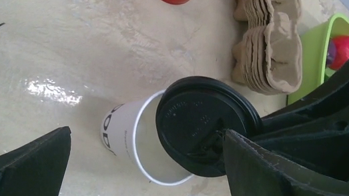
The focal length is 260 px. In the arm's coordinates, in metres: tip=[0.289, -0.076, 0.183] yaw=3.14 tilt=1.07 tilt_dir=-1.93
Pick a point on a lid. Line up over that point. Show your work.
Lid: at (204, 125)
Spot straight below the gripper: (67, 130)
Error right in the picture ≈ 0.073 m
Error up in the picture ≈ 0.006 m
Picture right, in the arm's axes = (cos(yaw), sin(yaw)) = (cos(3.14), sin(3.14)) = (-1.000, 0.002)
Picture up, in the arm's axes = (-sin(yaw), cos(yaw)) = (-0.002, -1.000)
Move = error right × picture right + error up × picture up = 0.073 × (-1.000, 0.002) + 0.006 × (-0.002, -1.000) = (-0.073, -0.006) m
Target = tip + move = (0.289, -0.076) + (-0.073, -0.006) = (0.216, -0.082) m
Length of the move = √((-0.073)² + (-0.006)²) = 0.073 m
Lined up before moving (within 0.02 m)? 0.073 ≥ 0.02, so no
